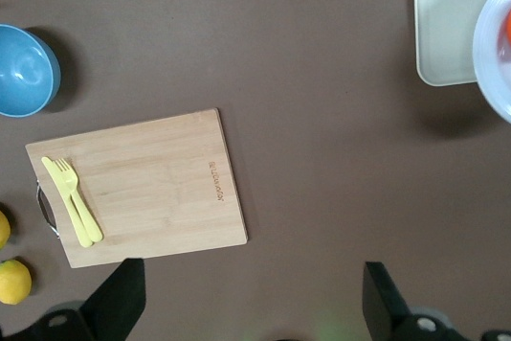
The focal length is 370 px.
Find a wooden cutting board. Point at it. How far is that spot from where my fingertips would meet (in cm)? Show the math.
Where the fingertips would meet: at (254, 282), depth ≈ 16.4 cm
Wooden cutting board: at (158, 191), depth ≈ 62.4 cm
Forward = object depth − fingertip depth = 62.4 − 16.4 = 46.0 cm
Right of the fingertips ≈ -19.1 cm
Down from the fingertips ≈ 2.0 cm
Straight-line distance = √(forward² + right² + down²) = √(46.0² + (-19.1)² + 2.0²) = 49.8 cm
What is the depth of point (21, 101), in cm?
57.9
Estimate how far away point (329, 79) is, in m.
0.58
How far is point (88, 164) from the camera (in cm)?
61.7
